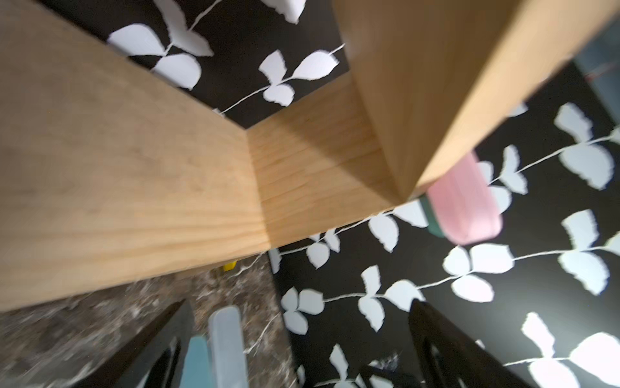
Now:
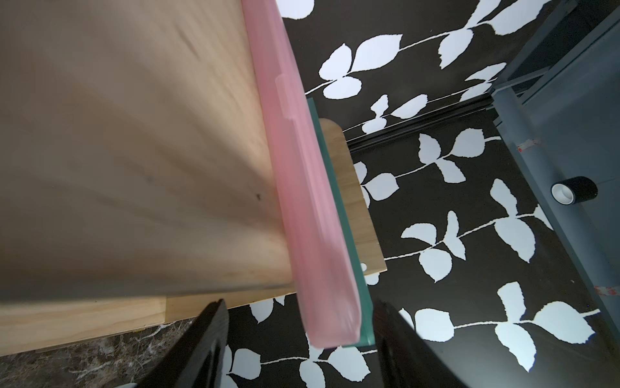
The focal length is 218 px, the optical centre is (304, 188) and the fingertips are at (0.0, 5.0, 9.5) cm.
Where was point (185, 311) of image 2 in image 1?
[284, 238]
